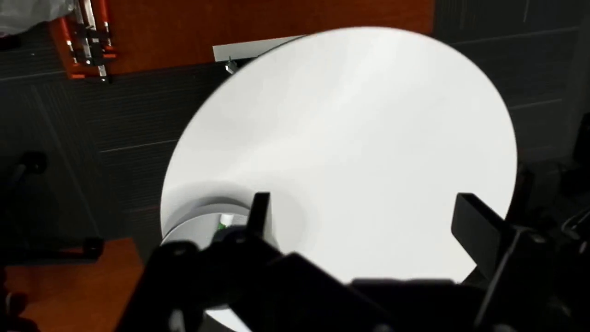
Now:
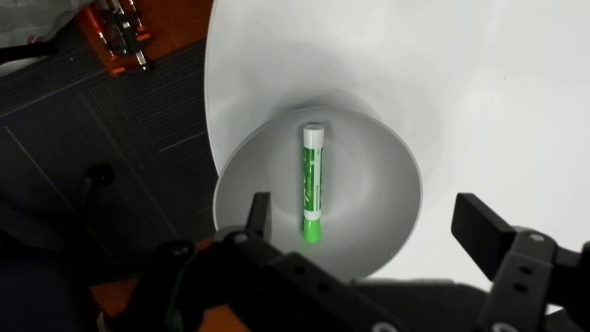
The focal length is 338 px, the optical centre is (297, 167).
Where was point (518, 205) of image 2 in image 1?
[347, 271]
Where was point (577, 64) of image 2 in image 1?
[385, 201]
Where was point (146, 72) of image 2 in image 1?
[104, 83]
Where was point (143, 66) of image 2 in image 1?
[102, 78]
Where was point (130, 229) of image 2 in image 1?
[50, 216]
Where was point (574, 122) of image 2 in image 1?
[382, 230]
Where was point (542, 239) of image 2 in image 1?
on the gripper
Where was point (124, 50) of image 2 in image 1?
[88, 61]
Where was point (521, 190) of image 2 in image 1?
[349, 263]
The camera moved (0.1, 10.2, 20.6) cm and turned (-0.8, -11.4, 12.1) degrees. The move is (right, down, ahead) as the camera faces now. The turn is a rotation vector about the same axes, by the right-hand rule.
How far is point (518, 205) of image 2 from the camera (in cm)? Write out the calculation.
In image 1: (347, 271)
Lens distortion: small
Corrected for the turn = (347, 271) rotated by (0.8, 11.4, -12.1) degrees = (440, 251)
Parallax in x = 440 - 518 = -78 px
Pixels from centre = 440 - 297 = 143 px
Depth = (focal length × move right - pixels from centre × move ahead) / parallax = (338 × 0.1 - 143 × 20.6) / (-78) = (33.8 - 2945.8) / (-78) = -2912 / (-78) = 37.3 cm
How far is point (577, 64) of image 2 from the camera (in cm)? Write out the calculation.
In image 1: (385, 201)
Lens distortion: small
Corrected for the turn = (385, 201) rotated by (0.8, 11.4, -12.1) degrees = (466, 171)
Parallax in x = 466 - 577 = -111 px
Pixels from centre = 466 - 297 = 169 px
Depth = (focal length × move right - pixels from centre × move ahead) / parallax = (338 × 0.1 - 169 × 20.6) / (-111) = (33.8 - 3481.4) / (-111) = -3447.6 / (-111) = 31.1 cm
